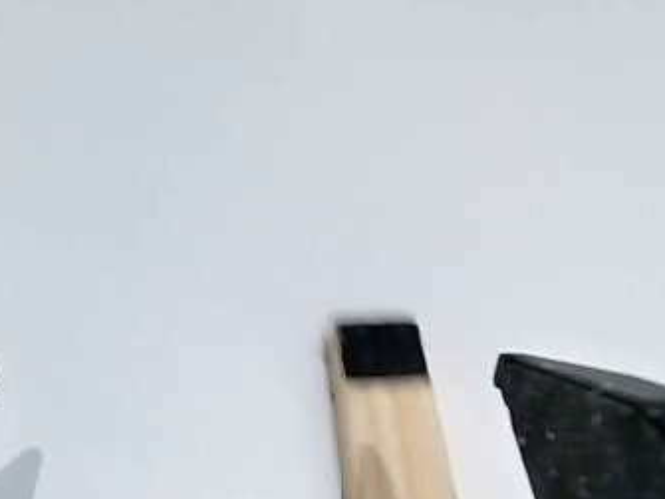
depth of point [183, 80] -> Roughly 21.1cm.
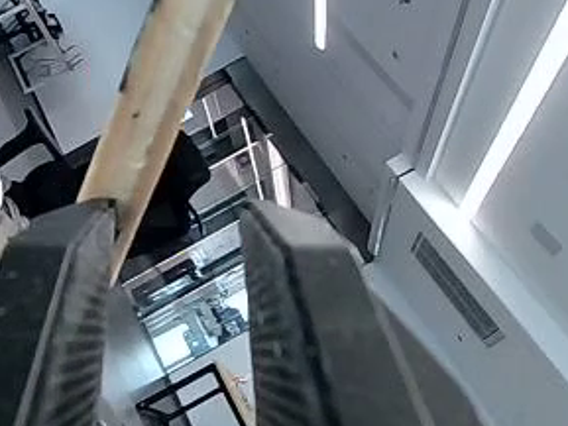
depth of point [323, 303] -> Roughly 6.9cm.
